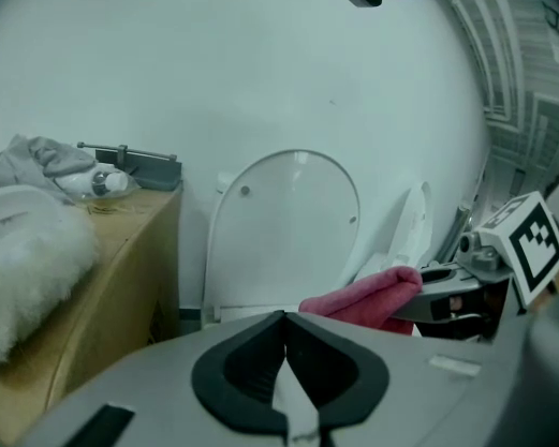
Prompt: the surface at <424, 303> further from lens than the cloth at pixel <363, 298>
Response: no

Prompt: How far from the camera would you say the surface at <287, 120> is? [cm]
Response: 47.2 cm

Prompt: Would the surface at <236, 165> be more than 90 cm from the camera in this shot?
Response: no

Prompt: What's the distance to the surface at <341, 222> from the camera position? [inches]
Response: 15.3 in

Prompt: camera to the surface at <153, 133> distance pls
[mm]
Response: 361 mm

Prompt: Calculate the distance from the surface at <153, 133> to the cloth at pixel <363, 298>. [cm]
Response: 59.1 cm

